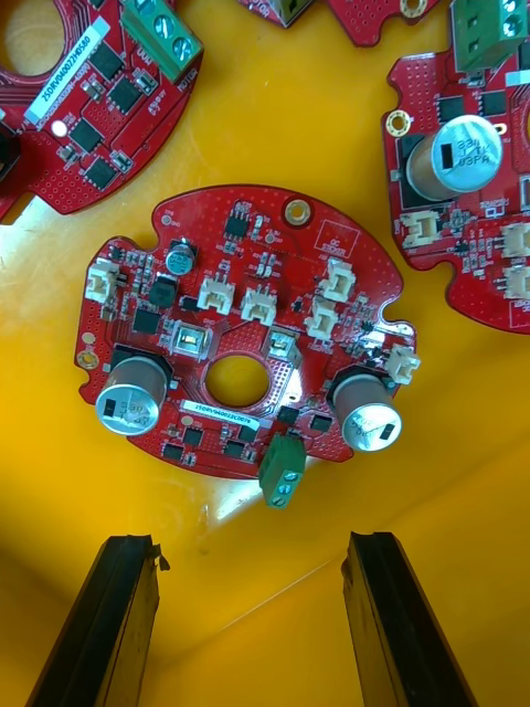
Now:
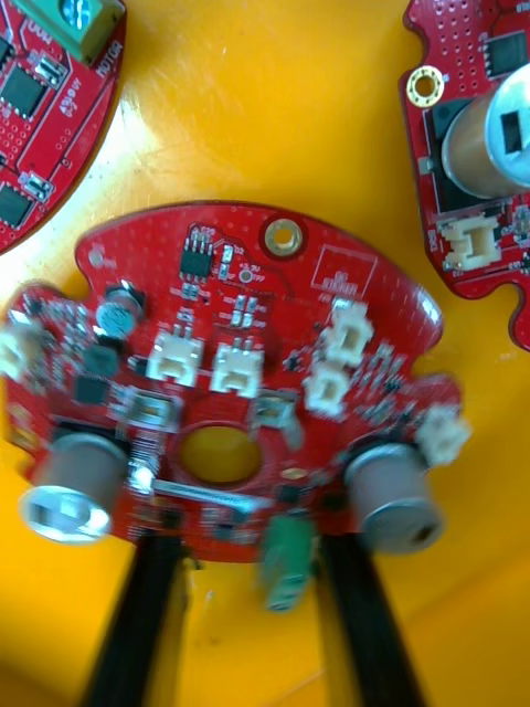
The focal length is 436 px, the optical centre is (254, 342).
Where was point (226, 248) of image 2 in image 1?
[258, 217]
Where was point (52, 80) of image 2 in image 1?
[146, 89]
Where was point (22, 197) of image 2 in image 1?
[110, 167]
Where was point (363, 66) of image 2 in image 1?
[358, 105]
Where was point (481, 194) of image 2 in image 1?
[430, 197]
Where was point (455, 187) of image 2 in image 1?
[413, 191]
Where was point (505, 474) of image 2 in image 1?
[441, 417]
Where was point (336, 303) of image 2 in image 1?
[330, 261]
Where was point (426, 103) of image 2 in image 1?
[398, 134]
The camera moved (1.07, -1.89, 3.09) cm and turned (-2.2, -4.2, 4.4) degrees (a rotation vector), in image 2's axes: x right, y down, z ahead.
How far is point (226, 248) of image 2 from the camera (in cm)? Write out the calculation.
Match in image 1: (258, 217)
Lens distortion: small
With the camera's turn undone = (258, 217) rotated by (2.2, 4.2, -4.4) degrees = (280, 197)
Parallax in x = 280 - 226 = 54 px
Pixels from centre = 280 - 254 = 26 px
Depth = (focal length × move right - pixels from centre × move ahead) / parallax = (436 × 1.07 - 26 × 3.09) / 54 = (466.52 - 80.34) / 54 = 386.18 / 54 = 7.2 cm
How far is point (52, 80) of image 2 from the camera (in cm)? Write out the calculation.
Match in image 1: (146, 89)
Lens distortion: small
With the camera's turn undone = (146, 89) rotated by (2.2, 4.2, -4.4) degrees = (158, 79)
Parallax in x = 158 - 52 = 106 px
Pixels from centre = 158 - 254 = -96 px
Depth = (focal length × move right - pixels from centre × move ahead) / parallax = (436 × 1.07 - (-96) × 3.09) / 106 = (466.52 - (-296.64)) / 106 = 763.16 / 106 = 7.2 cm
